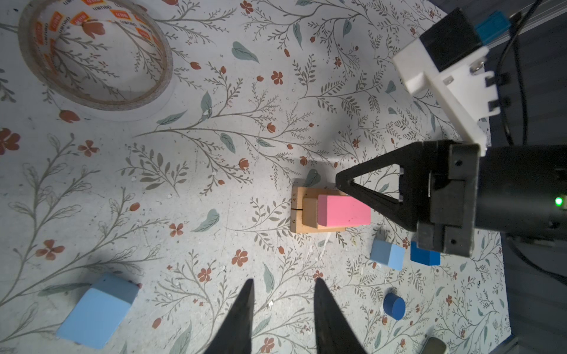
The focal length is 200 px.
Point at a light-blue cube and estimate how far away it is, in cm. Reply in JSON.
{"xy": [89, 326], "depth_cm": 13.4}
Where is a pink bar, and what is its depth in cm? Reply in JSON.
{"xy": [341, 211], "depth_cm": 20.0}
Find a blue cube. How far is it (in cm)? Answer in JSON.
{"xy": [426, 257], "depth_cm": 31.3}
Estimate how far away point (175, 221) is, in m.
0.19
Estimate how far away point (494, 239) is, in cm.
47.9
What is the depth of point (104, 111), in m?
0.15
